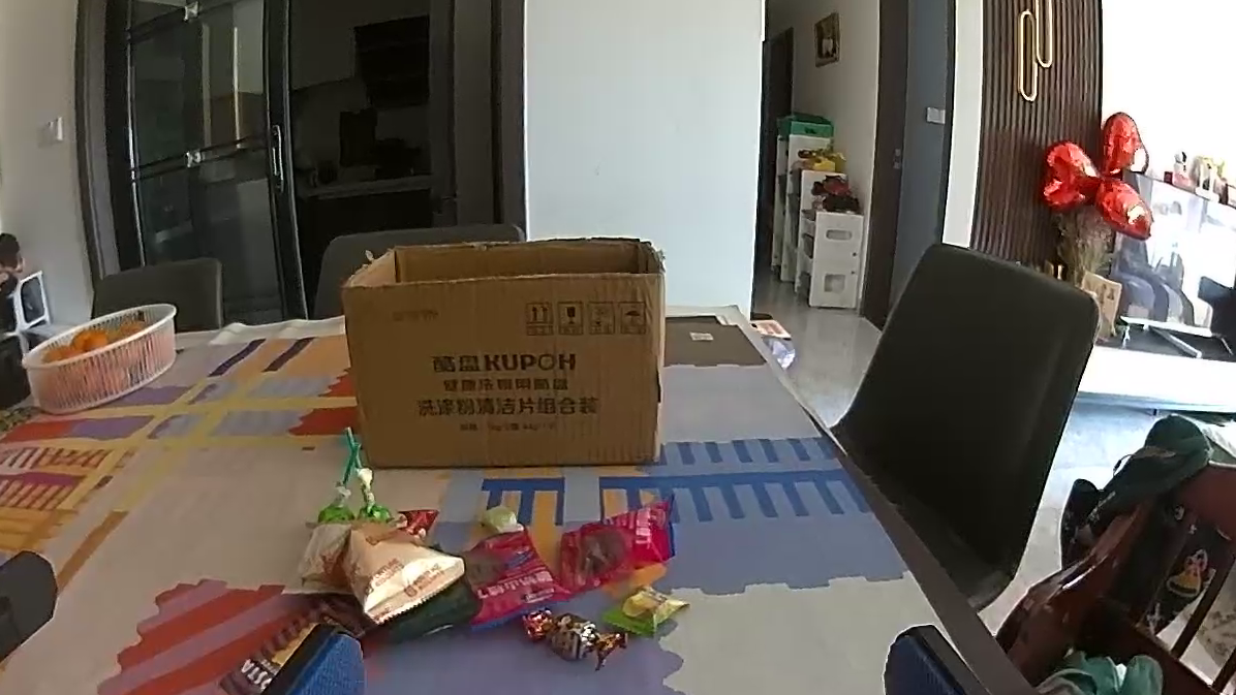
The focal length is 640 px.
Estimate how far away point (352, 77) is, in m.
3.104
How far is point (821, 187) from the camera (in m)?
3.660
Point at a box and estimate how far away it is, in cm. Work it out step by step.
Location: (506, 354)
Opposite edges: (351, 359), (665, 350)
Size in the image = √((665 - 351)² + (359 - 350)²) = 314 px
Physical size ≈ 23.1 cm
Distance from the camera = focal length × physical size / size in the image = 640 × 23.1 / 314 = 47.1 cm
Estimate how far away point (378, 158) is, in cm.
337.8
